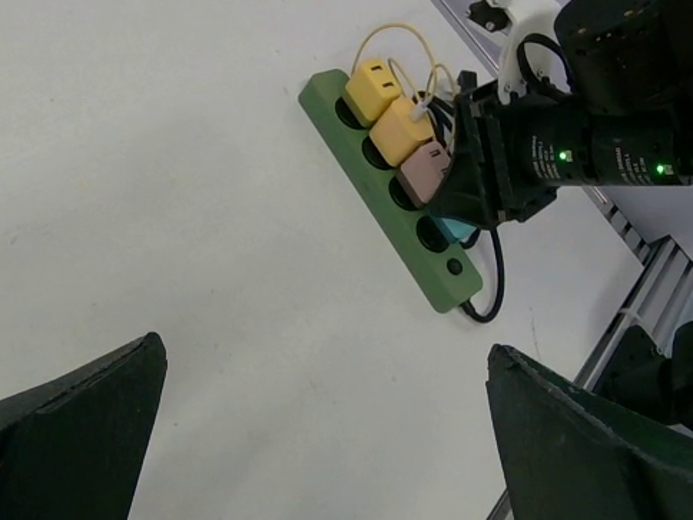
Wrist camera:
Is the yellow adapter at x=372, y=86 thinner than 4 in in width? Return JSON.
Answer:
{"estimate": true}
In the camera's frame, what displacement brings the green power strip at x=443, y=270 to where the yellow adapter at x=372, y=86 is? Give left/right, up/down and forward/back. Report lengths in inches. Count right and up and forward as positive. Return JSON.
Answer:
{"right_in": -2.5, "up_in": 6.2, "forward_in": -0.9}
